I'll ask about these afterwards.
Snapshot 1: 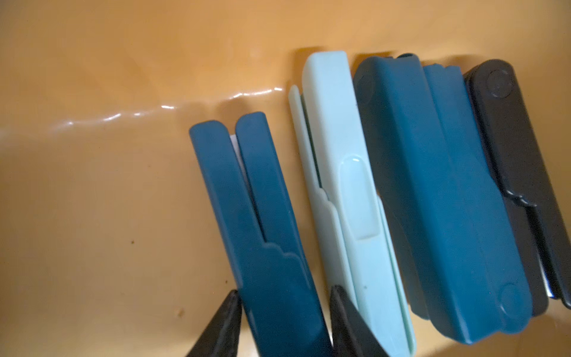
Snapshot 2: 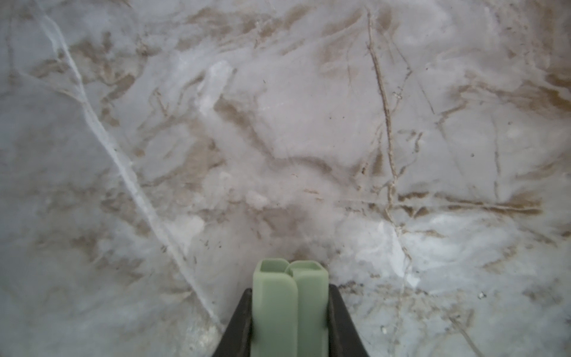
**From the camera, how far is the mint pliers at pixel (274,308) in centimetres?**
7.4 centimetres

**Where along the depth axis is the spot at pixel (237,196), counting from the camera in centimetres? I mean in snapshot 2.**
10.2 centimetres

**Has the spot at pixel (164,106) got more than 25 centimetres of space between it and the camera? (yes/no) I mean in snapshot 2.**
no

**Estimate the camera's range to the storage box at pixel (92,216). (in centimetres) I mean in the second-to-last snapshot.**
9.4 centimetres

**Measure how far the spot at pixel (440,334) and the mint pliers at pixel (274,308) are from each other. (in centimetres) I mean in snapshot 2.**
9.0 centimetres

